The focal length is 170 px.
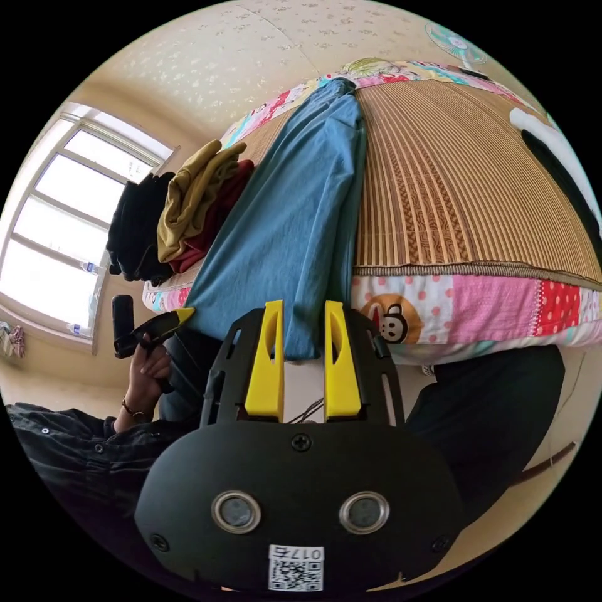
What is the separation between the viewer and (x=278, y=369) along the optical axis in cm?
7.4

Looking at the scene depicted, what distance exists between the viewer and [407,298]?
14.9cm

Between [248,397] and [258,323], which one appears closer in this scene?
[248,397]

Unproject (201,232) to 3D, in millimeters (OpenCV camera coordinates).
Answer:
(-207, -155, 314)

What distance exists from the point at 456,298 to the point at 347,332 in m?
0.122

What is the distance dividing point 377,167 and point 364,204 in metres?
0.082

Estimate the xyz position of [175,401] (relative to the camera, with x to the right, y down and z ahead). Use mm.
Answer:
(-261, 197, 281)

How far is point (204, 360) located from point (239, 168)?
0.486 m

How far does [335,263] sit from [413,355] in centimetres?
13.5

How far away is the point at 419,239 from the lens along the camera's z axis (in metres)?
0.147

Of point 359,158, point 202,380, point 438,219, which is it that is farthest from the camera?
point 202,380

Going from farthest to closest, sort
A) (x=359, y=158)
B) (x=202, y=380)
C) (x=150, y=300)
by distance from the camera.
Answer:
(x=150, y=300)
(x=202, y=380)
(x=359, y=158)

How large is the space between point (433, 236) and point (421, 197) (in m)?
0.059

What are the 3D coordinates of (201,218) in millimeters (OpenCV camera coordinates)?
(-202, -180, 298)

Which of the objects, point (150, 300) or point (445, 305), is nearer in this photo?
point (445, 305)

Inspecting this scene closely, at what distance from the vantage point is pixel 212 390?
0.065 metres

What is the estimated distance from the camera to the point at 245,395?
63 mm

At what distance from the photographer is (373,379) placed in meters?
0.068

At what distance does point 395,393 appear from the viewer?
0.207 feet

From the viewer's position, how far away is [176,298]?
0.422 meters

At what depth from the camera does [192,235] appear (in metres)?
0.295

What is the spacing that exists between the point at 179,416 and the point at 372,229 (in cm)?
45.5

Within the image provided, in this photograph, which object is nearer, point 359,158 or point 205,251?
point 359,158
